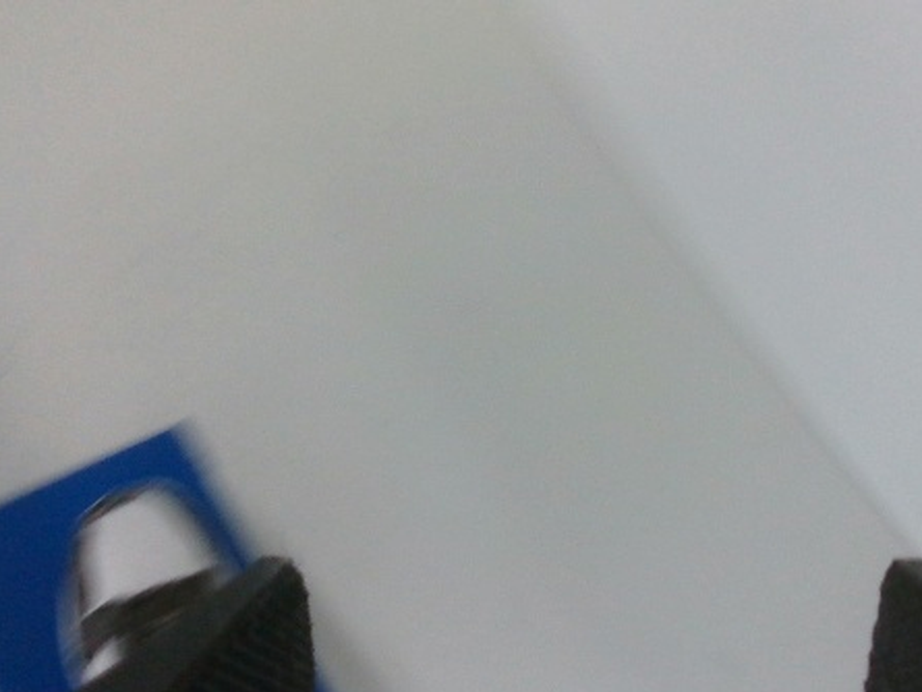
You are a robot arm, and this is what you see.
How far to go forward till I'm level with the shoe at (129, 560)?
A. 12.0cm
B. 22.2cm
B. 22.2cm
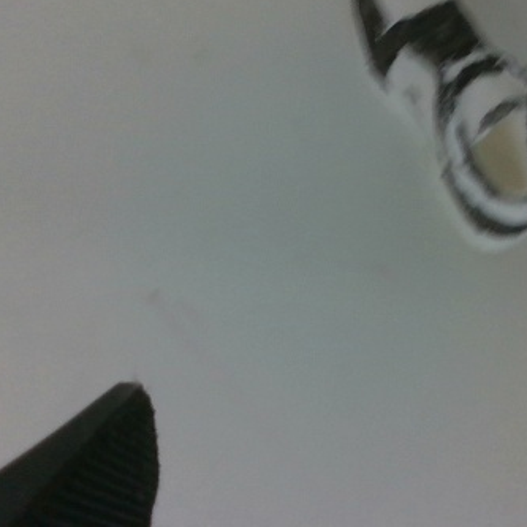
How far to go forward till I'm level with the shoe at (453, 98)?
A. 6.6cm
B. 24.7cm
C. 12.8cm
B. 24.7cm
